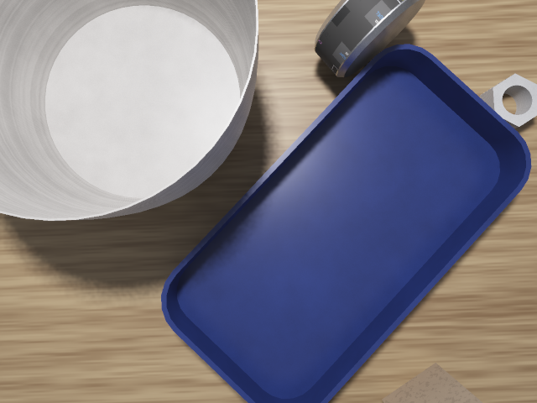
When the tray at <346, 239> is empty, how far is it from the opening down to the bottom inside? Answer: 0.034 m
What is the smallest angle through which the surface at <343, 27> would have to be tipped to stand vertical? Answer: 45 deg
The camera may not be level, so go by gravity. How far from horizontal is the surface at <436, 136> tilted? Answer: 0 deg
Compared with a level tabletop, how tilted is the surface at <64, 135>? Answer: 0 deg
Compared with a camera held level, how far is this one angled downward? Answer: 87 deg
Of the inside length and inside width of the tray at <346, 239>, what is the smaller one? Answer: 0.144 m
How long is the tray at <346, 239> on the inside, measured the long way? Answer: 0.283 m
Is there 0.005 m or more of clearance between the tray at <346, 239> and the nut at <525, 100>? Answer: Yep
